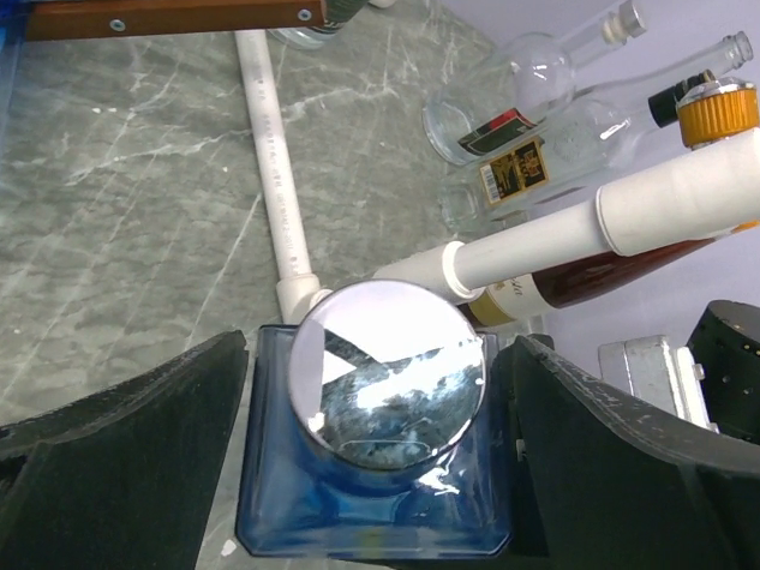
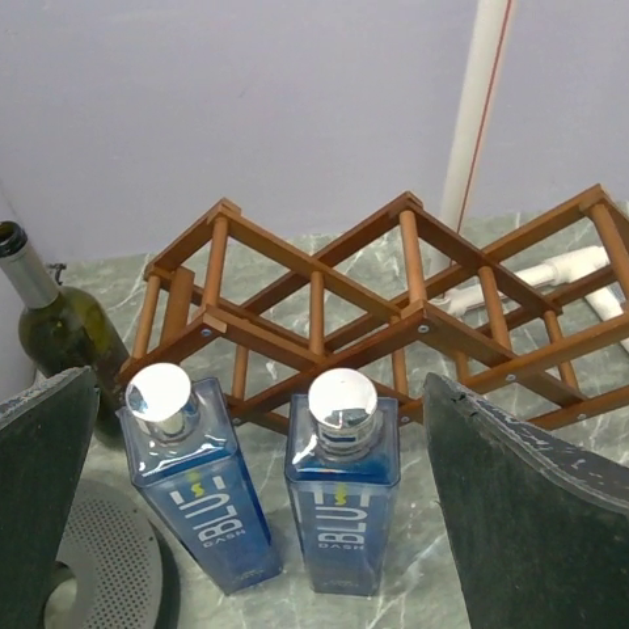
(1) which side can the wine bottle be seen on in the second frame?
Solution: left
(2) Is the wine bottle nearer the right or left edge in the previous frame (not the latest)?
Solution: right
